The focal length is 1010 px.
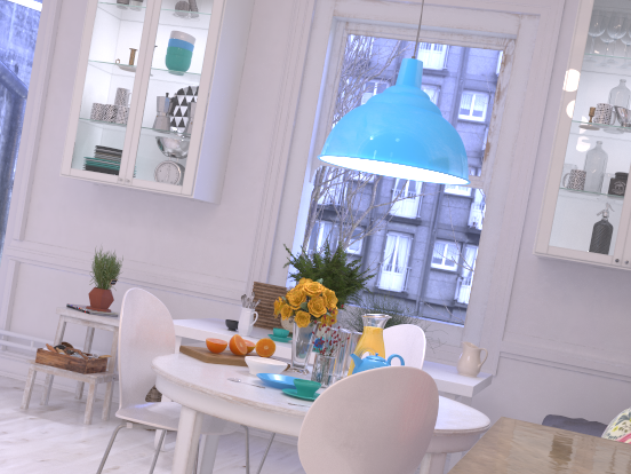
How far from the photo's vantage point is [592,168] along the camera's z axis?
4855 millimetres

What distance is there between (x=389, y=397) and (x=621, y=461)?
0.91 m

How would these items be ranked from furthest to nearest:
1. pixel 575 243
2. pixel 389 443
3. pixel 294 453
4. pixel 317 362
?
pixel 294 453 > pixel 575 243 > pixel 317 362 > pixel 389 443

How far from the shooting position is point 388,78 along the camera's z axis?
18.8ft

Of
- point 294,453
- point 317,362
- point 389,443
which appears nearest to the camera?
point 389,443

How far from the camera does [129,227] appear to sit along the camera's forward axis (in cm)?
595

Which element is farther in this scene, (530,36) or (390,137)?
(530,36)

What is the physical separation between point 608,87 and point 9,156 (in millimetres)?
4216

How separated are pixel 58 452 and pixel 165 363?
1403 millimetres

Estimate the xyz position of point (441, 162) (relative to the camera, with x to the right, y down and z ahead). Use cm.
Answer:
(43, -26, 351)

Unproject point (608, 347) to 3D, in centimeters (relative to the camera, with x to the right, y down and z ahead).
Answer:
(149, 56, 516)

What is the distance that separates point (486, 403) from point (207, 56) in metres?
2.35

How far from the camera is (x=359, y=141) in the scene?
3.52 meters

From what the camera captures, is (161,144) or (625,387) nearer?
(625,387)

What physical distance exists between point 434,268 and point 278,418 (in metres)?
6.07

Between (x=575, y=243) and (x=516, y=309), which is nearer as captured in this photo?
(x=575, y=243)

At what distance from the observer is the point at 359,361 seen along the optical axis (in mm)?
3327

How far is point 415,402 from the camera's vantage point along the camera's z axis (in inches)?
97.1

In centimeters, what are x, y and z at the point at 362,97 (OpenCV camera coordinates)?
(26, -78, 575)

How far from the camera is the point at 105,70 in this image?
560 centimetres

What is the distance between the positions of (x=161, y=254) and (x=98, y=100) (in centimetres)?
95

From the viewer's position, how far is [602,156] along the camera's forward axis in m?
4.85

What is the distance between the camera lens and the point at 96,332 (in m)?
5.97
